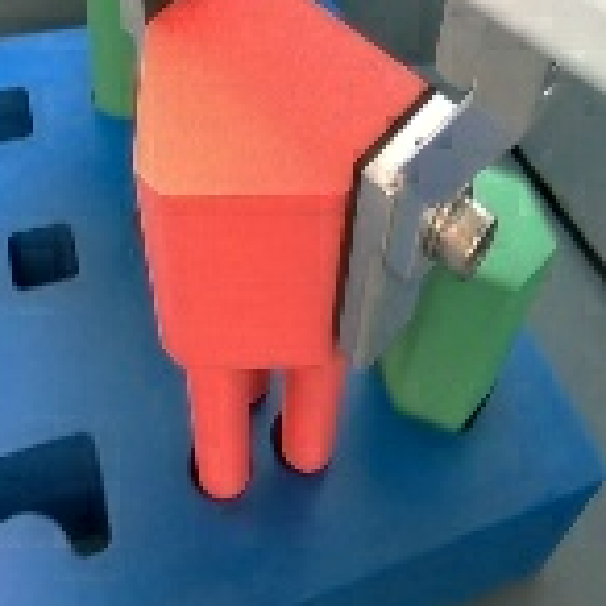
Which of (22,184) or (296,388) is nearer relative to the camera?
(296,388)

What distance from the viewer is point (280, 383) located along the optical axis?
0.709ft

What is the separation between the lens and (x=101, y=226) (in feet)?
0.787

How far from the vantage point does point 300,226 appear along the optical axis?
0.115 metres

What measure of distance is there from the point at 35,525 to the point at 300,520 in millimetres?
76

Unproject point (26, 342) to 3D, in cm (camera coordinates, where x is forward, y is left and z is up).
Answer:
(20.7, 9.1, -1.0)

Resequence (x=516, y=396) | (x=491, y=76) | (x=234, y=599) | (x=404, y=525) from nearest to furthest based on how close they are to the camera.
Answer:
(x=491, y=76) < (x=234, y=599) < (x=404, y=525) < (x=516, y=396)

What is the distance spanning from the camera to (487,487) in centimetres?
20.7

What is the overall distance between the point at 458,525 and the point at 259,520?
6.0cm

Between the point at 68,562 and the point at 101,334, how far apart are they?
0.063m

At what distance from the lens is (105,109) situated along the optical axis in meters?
0.274

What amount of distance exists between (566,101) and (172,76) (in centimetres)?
30.6

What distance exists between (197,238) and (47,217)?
14.5 cm

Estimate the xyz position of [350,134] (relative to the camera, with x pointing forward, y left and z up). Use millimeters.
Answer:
(119, -8, 23)

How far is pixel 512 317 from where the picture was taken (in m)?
0.190

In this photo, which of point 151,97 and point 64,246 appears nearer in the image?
point 151,97

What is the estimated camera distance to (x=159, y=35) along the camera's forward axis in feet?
0.443

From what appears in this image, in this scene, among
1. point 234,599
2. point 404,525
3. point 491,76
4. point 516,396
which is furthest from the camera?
point 516,396

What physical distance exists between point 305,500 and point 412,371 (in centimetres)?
4.6

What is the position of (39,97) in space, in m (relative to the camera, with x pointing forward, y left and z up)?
(0.274, 0.114, 0.067)

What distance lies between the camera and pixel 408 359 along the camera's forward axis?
207 mm

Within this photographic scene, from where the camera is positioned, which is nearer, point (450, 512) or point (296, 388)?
point (296, 388)

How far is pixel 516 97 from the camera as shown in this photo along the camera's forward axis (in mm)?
96
